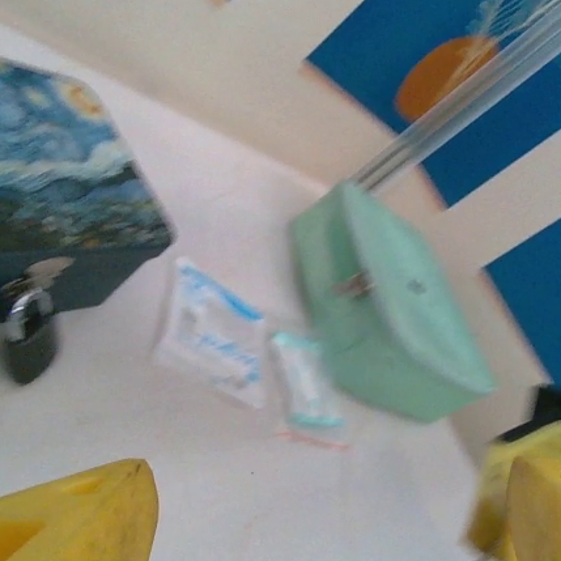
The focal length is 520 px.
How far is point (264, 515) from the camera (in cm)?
34.7
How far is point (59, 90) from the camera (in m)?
0.31
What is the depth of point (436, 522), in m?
0.51
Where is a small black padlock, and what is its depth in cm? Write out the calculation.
Position in the image: (29, 323)
Edges: (5, 336), (56, 336)
Size in the image = 56 - 5 = 51 px
Actual size ≈ 2.7 cm
Depth = focal length × actual size / size in the image = 520 × 2.7 / 51 = 27.5 cm
